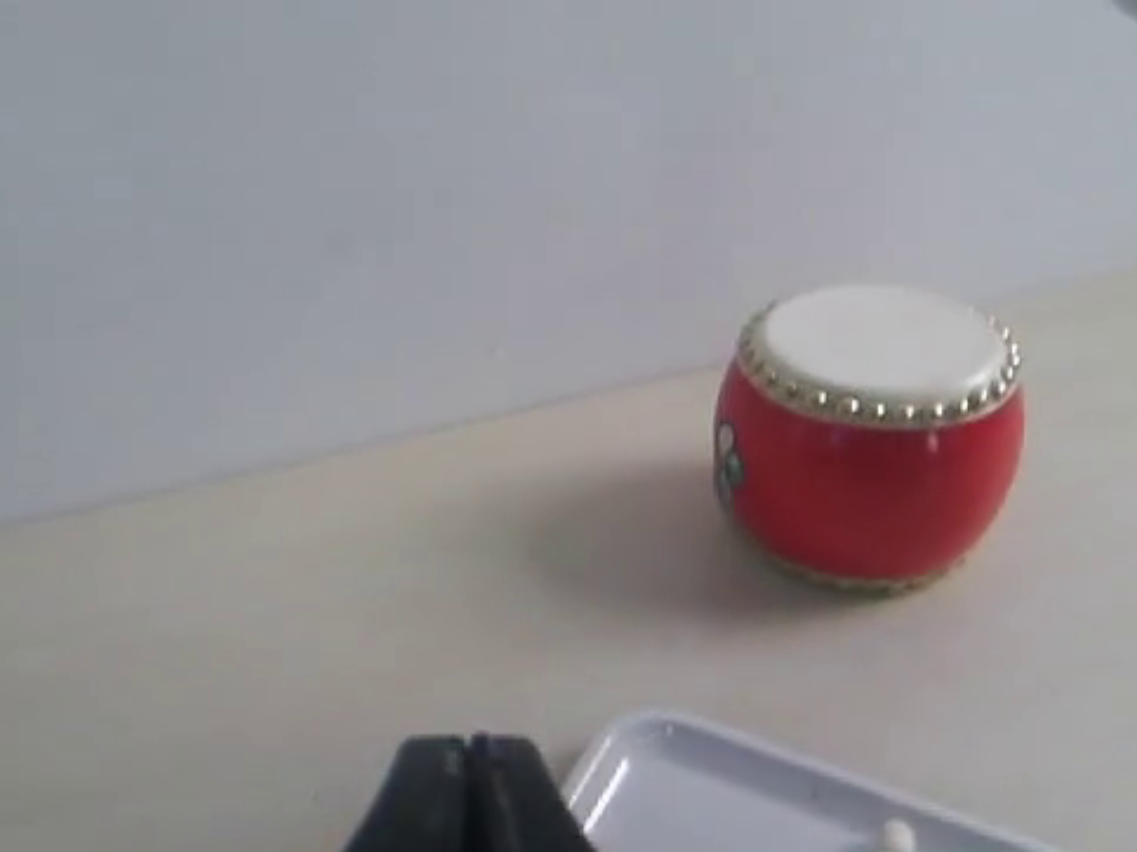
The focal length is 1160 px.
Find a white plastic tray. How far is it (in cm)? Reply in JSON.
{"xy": [735, 836], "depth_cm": 44.6}
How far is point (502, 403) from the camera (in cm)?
70.8
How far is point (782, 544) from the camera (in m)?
0.555
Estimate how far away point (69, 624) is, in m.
0.578
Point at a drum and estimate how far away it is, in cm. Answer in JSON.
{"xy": [872, 405], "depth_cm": 50.2}
